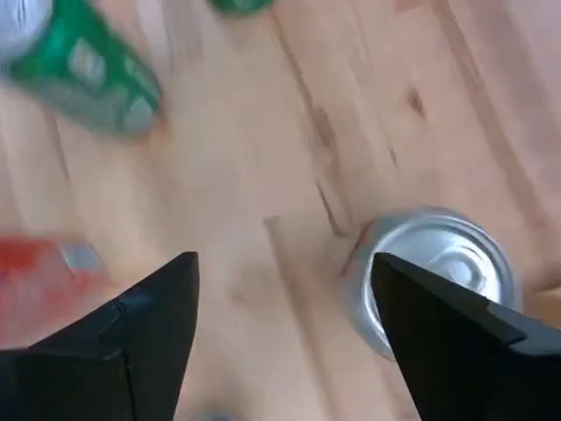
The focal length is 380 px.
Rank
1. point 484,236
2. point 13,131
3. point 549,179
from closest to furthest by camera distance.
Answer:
point 484,236, point 549,179, point 13,131

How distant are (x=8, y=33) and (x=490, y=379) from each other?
8.36 inches

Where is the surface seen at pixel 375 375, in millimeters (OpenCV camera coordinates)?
(62, 109, 254)

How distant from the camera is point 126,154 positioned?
27.8 cm

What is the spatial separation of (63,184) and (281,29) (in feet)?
0.66

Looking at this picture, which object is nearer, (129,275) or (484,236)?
(484,236)

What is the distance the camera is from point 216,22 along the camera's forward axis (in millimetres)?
285

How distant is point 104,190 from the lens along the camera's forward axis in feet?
0.91

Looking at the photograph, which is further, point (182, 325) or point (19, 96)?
point (19, 96)

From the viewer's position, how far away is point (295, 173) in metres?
0.27

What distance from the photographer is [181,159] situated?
0.905ft

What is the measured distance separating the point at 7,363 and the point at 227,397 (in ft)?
0.82

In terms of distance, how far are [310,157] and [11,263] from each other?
0.19 meters

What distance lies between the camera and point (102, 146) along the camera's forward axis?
0.919 ft

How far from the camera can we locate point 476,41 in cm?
27.2

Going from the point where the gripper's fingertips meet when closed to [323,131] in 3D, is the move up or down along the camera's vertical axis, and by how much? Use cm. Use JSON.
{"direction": "up", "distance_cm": 7.4}

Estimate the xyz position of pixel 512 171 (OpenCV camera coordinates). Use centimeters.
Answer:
(15.6, -2.6, 26.2)

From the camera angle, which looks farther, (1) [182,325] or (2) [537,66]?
(2) [537,66]

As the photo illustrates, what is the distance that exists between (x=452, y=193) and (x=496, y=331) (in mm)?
216

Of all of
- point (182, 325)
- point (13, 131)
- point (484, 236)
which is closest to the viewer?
point (182, 325)

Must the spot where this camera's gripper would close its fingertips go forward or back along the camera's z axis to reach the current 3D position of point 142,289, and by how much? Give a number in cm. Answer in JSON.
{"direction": "back", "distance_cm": 3.1}

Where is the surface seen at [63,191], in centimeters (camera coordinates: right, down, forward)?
(-16.5, -1.5, 27.8)

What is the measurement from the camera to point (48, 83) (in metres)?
0.18

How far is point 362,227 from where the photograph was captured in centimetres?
26.4

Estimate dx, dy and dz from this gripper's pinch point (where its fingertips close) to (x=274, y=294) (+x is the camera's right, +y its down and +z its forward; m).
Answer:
(-0.009, 0.040, 0.153)

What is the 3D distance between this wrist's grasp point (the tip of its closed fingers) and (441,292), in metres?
0.04

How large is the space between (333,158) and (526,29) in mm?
161
